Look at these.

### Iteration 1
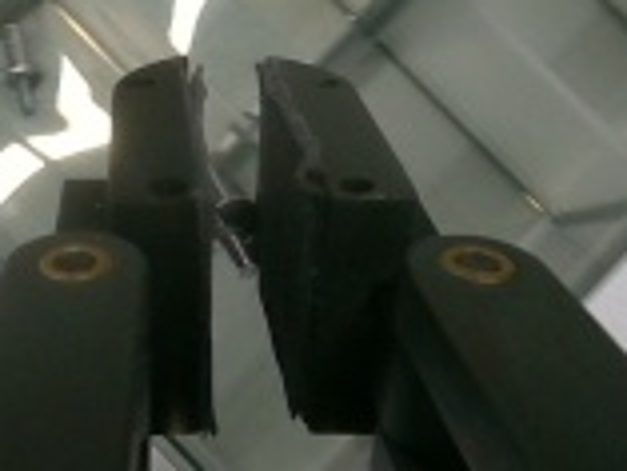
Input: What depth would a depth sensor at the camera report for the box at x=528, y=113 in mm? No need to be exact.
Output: about 185 mm

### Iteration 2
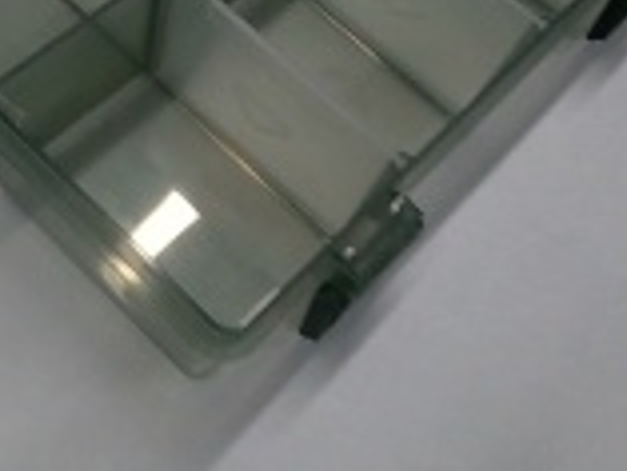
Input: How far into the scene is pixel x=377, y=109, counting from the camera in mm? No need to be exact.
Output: about 220 mm
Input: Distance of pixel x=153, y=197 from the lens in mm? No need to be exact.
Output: about 196 mm
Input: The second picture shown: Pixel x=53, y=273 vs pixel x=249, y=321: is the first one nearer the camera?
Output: no
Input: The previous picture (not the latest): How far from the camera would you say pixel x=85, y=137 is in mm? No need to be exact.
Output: about 189 mm

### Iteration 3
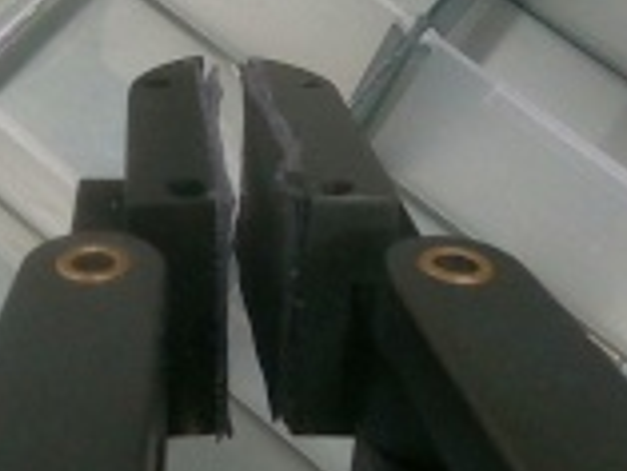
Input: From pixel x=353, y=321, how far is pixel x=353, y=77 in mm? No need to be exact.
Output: about 60 mm

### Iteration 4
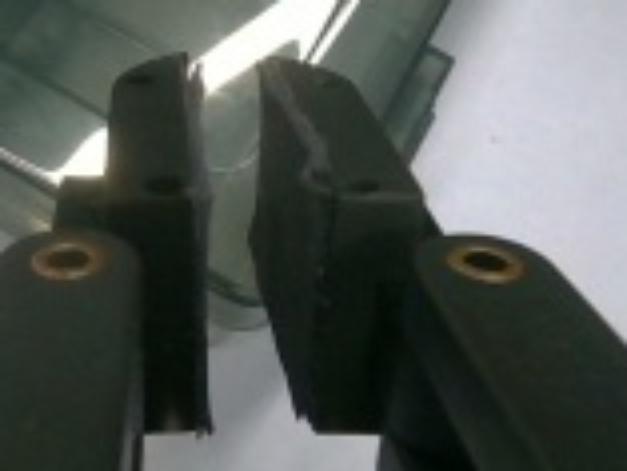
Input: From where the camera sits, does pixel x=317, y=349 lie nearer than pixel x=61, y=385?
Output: no

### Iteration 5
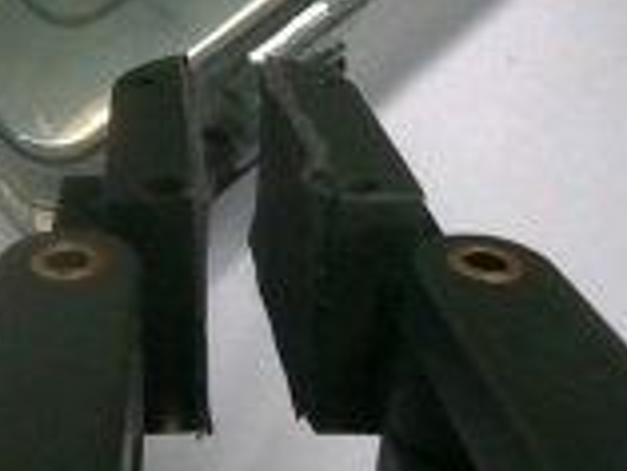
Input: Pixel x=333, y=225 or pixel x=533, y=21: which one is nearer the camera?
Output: pixel x=333, y=225
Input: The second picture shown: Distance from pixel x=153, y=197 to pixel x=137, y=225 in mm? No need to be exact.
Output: about 8 mm
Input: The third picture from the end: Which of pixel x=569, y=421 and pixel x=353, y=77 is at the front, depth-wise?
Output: pixel x=569, y=421
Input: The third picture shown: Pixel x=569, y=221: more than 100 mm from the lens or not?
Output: yes
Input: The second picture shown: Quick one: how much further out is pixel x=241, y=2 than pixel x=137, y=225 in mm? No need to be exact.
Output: about 31 mm
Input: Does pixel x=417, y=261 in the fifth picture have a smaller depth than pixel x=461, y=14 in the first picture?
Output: yes
